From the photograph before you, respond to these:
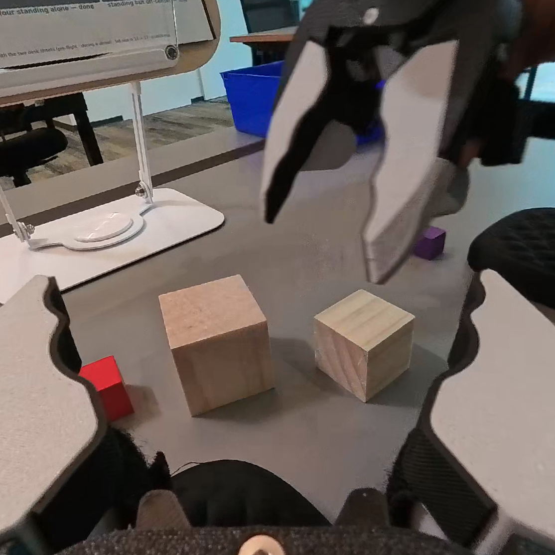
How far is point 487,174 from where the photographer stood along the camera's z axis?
480mm

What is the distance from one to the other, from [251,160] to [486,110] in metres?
0.47

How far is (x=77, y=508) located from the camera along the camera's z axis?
64 millimetres

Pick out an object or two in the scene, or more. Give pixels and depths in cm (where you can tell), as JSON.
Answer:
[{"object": "grey table", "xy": [302, 441], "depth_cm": 20.2}, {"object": "large wooden cube", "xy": [217, 343], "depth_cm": 20.0}, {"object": "small red cube", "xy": [108, 387]}, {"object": "smaller pale wooden cube", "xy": [364, 343], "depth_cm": 20.2}, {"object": "small purple cube", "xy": [429, 242]}]

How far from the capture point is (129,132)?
4.04 m

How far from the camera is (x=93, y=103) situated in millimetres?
4337

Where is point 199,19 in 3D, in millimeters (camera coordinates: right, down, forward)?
(-76, -246, 383)

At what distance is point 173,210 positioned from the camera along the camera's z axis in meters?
0.46

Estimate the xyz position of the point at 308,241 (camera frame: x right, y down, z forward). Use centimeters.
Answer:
(2.8, -3.4, 38.0)

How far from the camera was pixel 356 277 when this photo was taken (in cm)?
32.3

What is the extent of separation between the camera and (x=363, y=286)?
0.31 metres

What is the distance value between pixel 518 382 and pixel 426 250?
0.27 m

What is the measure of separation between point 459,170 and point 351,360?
10.4 centimetres

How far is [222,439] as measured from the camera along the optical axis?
206 mm
